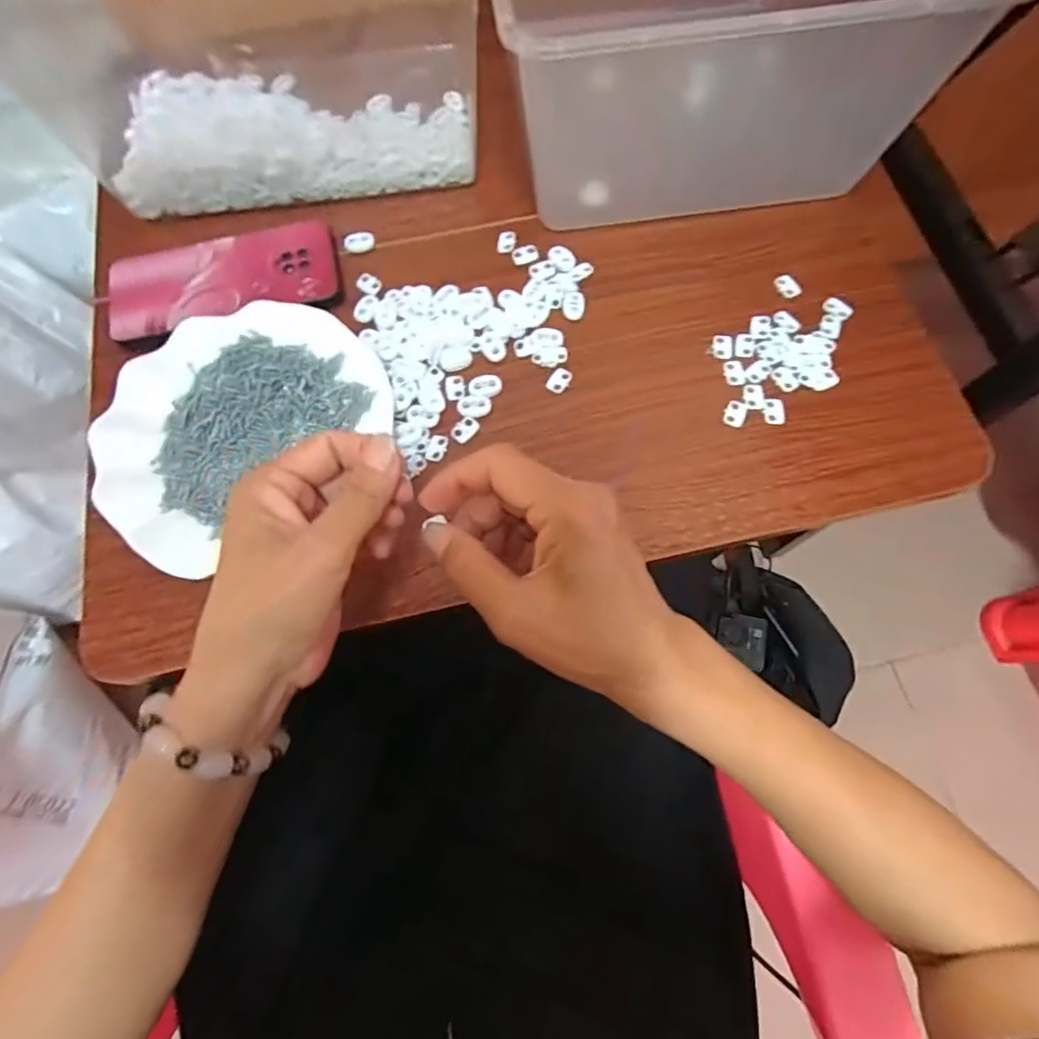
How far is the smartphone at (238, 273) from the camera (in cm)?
41.1
